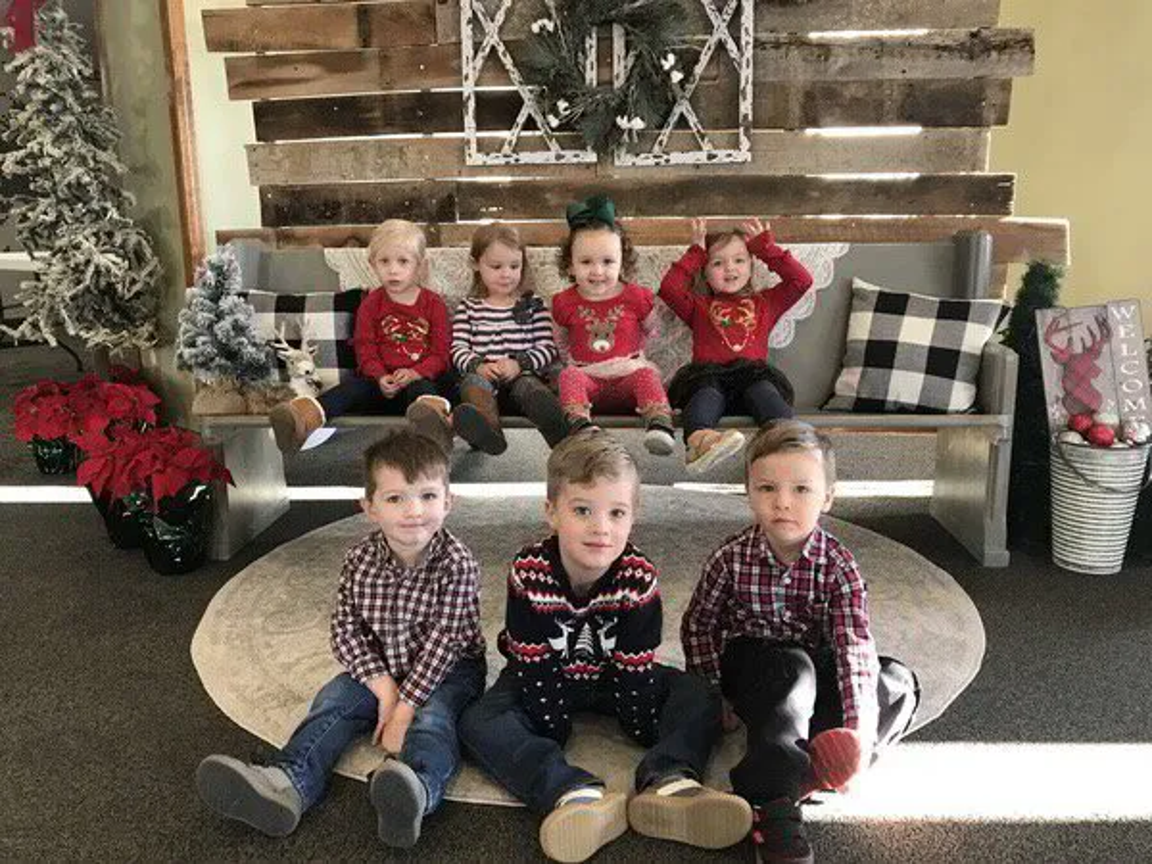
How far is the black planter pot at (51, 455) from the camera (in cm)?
423.4
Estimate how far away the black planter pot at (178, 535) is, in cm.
302.9
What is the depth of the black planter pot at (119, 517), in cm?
322.5
